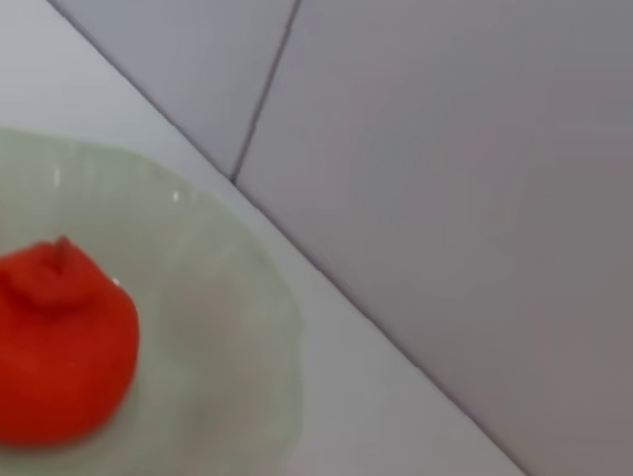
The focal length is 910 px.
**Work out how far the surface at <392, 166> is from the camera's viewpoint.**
Roughly 47.0 centimeters.

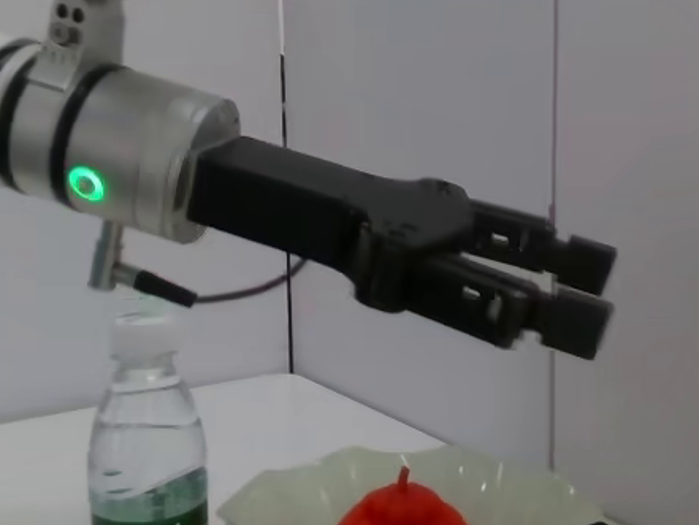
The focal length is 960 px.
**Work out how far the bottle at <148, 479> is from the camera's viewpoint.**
Roughly 47.9 centimeters.

